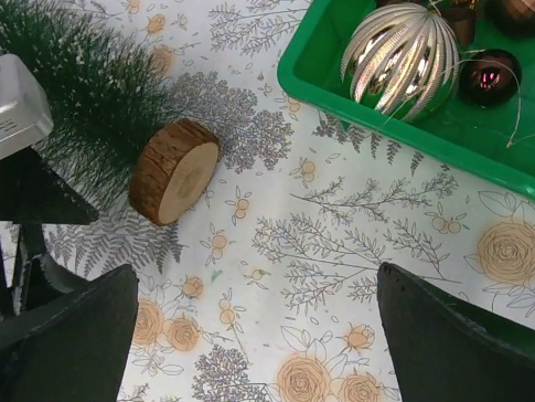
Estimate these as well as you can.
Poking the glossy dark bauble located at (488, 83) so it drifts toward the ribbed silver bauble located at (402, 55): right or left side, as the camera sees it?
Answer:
right
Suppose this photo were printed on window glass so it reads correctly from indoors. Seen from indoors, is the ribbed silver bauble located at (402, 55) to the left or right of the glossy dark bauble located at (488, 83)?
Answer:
left
